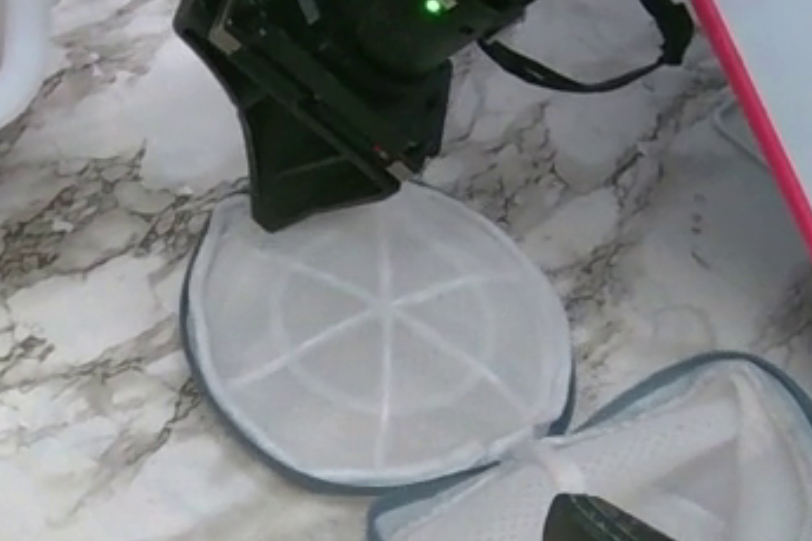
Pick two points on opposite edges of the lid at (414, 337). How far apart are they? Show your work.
Real size ~ 16.0 cm
Edges: (188, 350), (567, 329)
Size in pixels = sqrt((567 - 188)**2 + (350 - 329)**2) = 380 px
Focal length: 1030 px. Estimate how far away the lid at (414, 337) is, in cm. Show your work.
Distance from the camera = focal length * real size / size in pixels = 1030 * 16.0 / 380 = 43.4 cm
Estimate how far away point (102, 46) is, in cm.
47.0
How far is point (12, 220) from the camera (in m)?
0.42
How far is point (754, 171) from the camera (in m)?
0.50
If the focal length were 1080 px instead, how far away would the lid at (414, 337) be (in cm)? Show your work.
Distance from the camera = focal length * real size / size in pixels = 1080 * 16.0 / 380 = 45.5 cm
